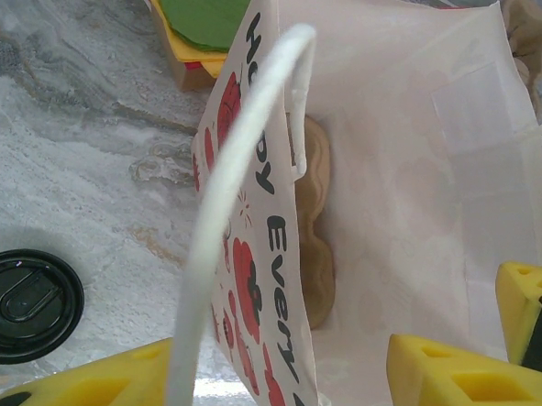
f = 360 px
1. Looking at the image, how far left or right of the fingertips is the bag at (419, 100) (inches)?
right: 3.2 inches
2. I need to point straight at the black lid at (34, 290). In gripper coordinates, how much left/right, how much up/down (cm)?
left: 21.4 centimetres, then down: 11.2 centimetres
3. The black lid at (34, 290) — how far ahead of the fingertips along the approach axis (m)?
0.174 metres
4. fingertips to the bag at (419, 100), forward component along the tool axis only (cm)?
16.3 centimetres
